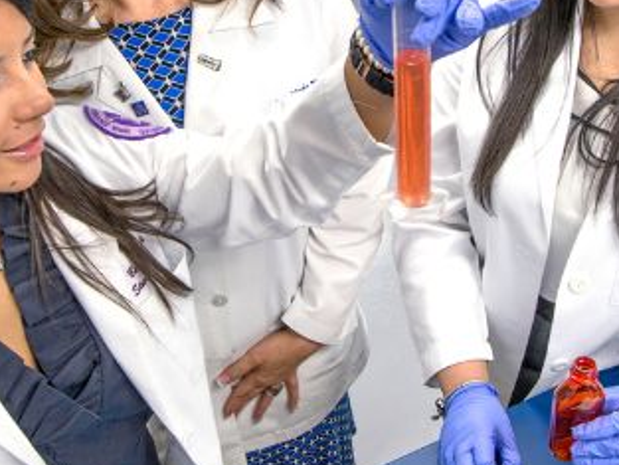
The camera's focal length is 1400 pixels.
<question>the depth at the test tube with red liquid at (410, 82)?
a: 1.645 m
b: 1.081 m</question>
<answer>b</answer>
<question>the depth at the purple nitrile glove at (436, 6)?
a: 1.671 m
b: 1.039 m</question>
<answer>b</answer>
